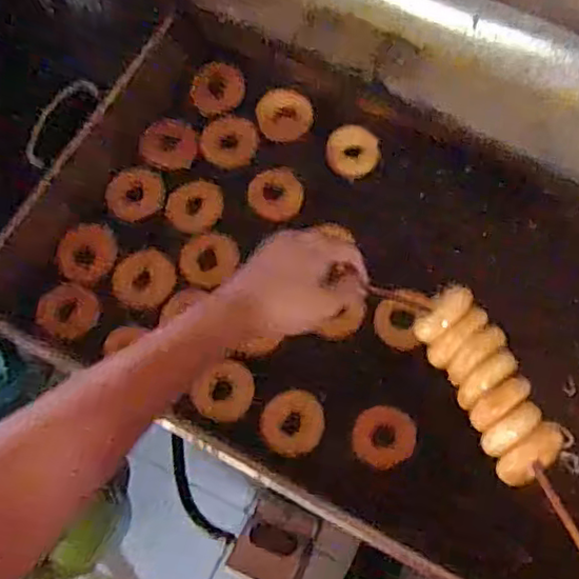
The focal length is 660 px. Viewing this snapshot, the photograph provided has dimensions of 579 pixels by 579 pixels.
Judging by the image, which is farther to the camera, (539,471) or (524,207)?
(524,207)

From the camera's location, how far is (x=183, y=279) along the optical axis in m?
0.849

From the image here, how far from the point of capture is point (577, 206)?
0.760m

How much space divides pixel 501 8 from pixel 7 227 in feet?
2.028

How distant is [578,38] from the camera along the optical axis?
70.0cm

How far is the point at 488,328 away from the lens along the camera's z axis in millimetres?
635

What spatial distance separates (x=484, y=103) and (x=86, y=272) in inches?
21.41

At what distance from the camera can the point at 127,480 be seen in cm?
151.0

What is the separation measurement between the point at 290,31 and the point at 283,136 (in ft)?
0.431

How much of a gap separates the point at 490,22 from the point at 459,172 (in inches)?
7.03

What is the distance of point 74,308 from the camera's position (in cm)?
89.2

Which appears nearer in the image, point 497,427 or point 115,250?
point 497,427

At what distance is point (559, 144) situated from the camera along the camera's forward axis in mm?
754

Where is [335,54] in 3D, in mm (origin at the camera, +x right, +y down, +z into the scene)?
(63, -299, 851)

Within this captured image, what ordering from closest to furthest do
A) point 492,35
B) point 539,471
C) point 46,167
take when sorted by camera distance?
point 539,471 → point 492,35 → point 46,167

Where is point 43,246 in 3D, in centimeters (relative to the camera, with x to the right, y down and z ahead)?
(-28.4, -5.0, 85.9)

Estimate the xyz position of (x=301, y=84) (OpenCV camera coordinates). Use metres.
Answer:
(0.021, -0.267, 0.880)

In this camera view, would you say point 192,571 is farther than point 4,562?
Yes

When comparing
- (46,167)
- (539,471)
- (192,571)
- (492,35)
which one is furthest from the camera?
(192,571)

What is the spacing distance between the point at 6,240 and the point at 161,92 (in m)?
0.265

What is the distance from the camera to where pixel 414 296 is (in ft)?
2.525

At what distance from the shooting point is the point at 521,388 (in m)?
0.610

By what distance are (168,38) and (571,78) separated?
50.9cm
